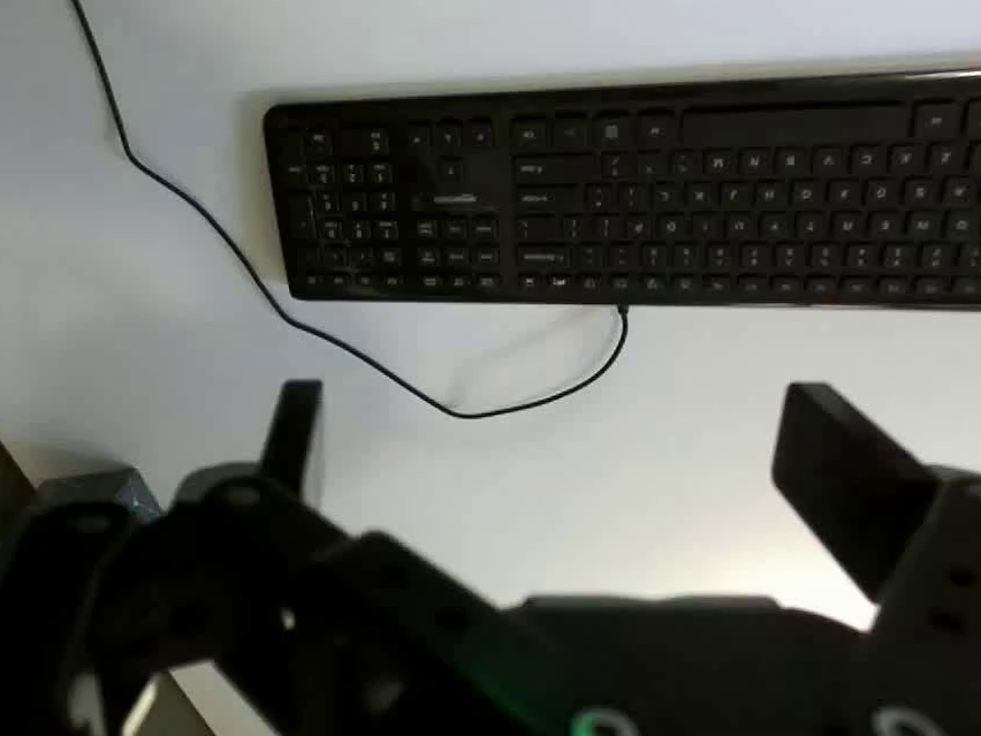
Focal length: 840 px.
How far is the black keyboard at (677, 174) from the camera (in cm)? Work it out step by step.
True size ≈ 13.2 cm
Opposite edges: (675, 85), (682, 304)
Size in pixels = √((682 - 675)² + (304 - 85)²) = 219 px
Distance = focal length × true size / size in pixels = 840 × 13.2 / 219 = 50.6 cm
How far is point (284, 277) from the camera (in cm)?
61.2
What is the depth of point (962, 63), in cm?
43.7
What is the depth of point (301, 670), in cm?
9.8
